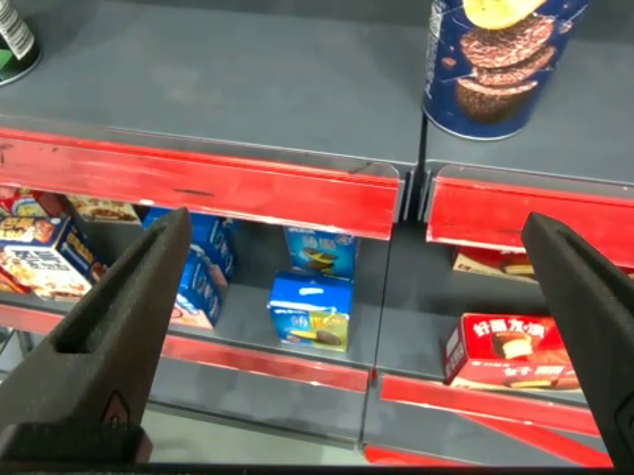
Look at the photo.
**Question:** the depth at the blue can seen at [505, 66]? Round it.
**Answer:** The depth of the blue can seen at [505, 66] is 21 centimetres.

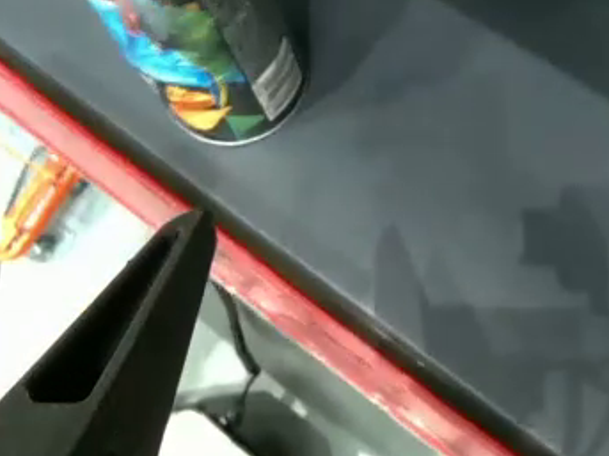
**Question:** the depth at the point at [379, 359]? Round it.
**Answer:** The depth of the point at [379, 359] is 25 centimetres.

